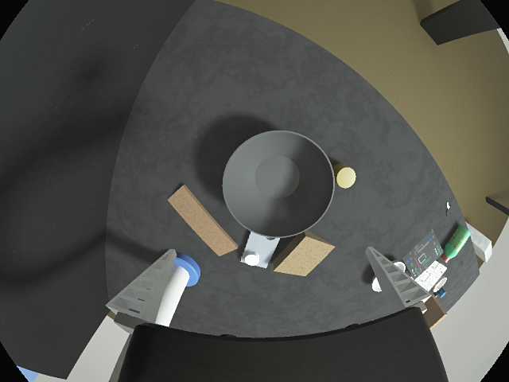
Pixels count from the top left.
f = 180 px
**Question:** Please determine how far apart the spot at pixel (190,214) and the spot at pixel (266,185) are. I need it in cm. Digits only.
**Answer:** 14

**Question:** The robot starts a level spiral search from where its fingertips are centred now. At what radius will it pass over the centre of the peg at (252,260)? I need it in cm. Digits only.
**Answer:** 16

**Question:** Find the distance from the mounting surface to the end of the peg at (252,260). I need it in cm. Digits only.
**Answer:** 1

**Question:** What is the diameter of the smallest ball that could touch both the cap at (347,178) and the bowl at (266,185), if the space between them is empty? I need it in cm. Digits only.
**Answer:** 2

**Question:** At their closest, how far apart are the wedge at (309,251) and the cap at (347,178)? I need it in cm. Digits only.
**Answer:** 10

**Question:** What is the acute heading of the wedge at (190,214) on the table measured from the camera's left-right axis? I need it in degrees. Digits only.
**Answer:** 53

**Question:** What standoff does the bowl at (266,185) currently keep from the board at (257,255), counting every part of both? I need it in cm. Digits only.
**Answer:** 3

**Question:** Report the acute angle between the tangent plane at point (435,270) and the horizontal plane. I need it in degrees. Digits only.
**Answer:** 18

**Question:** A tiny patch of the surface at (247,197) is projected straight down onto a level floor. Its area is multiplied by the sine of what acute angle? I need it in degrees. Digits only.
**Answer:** 44

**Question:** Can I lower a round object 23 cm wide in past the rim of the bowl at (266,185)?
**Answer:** no

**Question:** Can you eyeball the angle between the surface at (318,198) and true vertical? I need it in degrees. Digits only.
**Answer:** 29

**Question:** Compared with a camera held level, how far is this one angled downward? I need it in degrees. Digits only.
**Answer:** 70

